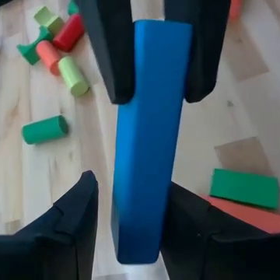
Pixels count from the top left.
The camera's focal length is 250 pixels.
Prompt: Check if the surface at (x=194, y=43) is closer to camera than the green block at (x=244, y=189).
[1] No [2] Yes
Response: 2

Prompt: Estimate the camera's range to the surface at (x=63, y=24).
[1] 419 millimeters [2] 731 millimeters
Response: 1

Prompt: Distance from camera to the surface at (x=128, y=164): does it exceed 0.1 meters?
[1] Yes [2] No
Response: 2

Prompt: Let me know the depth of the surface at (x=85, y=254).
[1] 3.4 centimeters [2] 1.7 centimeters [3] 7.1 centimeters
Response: 3

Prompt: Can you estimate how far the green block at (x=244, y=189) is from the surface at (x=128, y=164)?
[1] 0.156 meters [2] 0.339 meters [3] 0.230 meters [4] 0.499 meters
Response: 3

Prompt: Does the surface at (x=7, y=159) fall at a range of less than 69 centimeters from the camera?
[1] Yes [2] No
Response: 1

